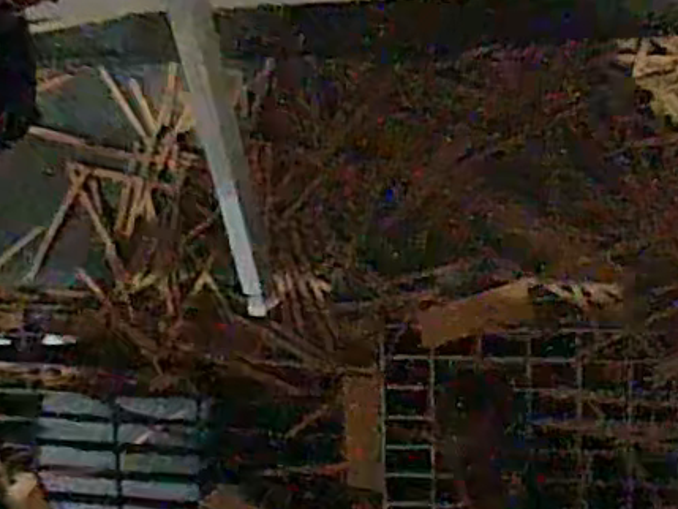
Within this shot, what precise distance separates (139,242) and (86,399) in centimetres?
25.4

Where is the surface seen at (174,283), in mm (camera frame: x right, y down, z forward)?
(-196, 37, 1130)

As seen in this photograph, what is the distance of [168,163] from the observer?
1.093 metres

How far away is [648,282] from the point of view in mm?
944

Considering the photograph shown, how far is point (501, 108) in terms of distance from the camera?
97.6cm

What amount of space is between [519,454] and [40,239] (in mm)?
651

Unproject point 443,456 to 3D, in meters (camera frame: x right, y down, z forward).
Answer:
(0.121, 0.235, 1.022)

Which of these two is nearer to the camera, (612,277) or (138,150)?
(612,277)

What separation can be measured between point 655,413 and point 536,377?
0.455 feet

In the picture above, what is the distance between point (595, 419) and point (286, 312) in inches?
14.76

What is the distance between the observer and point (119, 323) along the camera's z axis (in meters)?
1.170

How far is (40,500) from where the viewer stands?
123.6 cm

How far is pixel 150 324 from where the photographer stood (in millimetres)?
1131

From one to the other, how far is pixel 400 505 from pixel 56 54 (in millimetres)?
636

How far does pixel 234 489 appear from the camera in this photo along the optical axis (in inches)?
45.05

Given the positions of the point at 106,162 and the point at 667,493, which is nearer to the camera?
the point at 667,493

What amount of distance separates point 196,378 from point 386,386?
9.89 inches

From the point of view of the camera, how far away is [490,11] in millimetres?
952

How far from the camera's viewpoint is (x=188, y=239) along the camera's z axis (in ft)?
3.611

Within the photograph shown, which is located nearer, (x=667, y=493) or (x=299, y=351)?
(x=667, y=493)

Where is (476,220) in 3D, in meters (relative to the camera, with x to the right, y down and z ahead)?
(0.156, -0.039, 1.003)
